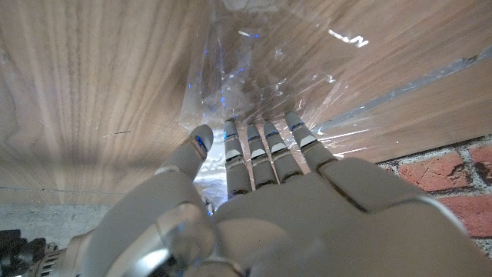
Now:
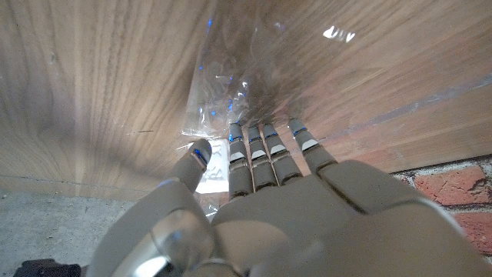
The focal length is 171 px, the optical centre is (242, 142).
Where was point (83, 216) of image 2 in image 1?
[69, 223]
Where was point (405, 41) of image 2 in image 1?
out of view
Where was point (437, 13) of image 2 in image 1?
out of view
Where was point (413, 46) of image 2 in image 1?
out of view
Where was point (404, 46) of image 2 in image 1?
out of view
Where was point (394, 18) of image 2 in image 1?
out of view
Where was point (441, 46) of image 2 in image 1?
out of view
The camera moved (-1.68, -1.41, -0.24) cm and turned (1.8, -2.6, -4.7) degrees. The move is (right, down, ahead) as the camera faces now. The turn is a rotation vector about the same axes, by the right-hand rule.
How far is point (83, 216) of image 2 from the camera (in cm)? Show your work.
Same point in image 1: (69, 223)
Lens distortion: small, but non-square pixels can throw off triangulation
Depth by eye ≈ 56.0 cm
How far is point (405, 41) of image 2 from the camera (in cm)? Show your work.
Same point in image 1: out of view, so can't triangulate
Depth by eye ≈ 8.7 cm
